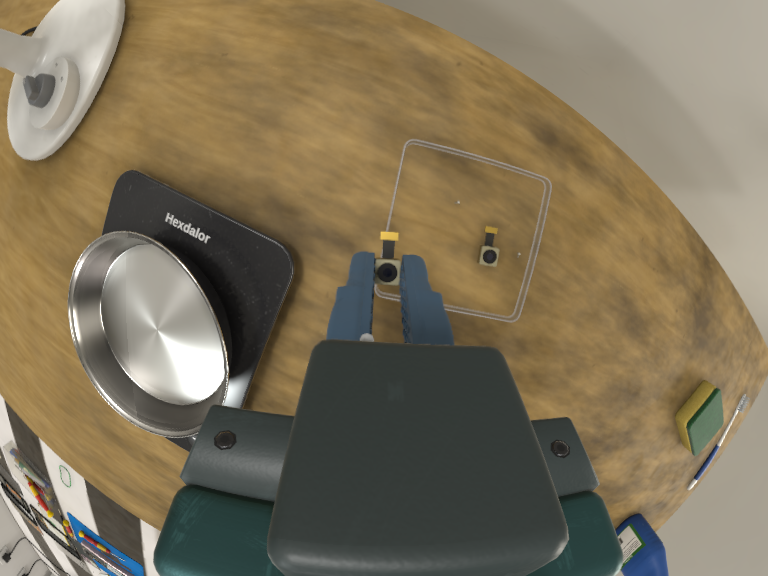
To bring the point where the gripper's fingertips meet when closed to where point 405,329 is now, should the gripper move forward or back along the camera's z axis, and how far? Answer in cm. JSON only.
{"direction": "back", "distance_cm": 4.1}

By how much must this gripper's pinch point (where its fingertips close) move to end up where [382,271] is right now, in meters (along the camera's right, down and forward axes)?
(-0.003, 0.002, -0.004)

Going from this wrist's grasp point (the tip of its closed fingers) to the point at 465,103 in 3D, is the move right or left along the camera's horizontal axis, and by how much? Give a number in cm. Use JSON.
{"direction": "right", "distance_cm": 5.4}

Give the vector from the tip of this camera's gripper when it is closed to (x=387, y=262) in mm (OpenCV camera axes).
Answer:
(0, -2, -4)

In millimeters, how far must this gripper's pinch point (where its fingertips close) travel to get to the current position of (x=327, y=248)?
68

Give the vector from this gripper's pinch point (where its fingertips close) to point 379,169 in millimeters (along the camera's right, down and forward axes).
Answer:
(-5, -68, 40)

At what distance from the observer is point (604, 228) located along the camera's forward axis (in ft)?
0.717

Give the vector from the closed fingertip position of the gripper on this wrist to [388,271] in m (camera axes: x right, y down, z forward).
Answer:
(0.000, 0.002, -0.004)

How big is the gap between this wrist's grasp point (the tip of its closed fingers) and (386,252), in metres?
0.008

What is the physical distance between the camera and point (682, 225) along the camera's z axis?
0.714 feet

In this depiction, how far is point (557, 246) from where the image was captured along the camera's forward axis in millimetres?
222

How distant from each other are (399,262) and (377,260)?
0.011 m

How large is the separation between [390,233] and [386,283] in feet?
0.084

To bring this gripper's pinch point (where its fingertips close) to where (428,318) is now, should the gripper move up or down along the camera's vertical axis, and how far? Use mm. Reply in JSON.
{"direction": "down", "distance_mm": 21}

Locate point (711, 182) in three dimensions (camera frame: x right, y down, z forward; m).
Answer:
(0.795, -0.256, 0.484)

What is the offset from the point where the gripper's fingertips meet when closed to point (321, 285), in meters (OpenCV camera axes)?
(-0.045, 0.009, 0.058)

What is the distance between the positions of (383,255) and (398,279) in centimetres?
1.5

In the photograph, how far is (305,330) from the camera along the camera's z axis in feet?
0.767

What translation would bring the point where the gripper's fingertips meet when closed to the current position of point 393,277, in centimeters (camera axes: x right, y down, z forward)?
(0.3, 0.5, -0.4)

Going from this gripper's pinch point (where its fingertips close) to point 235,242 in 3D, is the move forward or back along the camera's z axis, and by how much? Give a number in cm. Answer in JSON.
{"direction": "forward", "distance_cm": 3.2}
